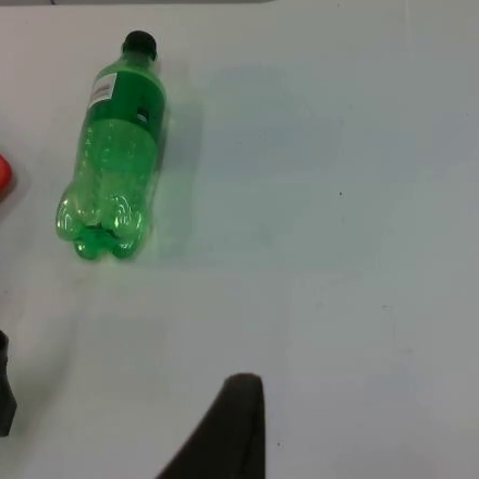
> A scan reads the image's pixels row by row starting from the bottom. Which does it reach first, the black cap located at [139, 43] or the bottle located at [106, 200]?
the bottle
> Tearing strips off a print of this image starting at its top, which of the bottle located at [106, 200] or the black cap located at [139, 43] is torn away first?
the black cap
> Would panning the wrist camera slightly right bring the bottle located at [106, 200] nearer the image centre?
no
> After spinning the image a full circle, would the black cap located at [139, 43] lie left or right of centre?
left
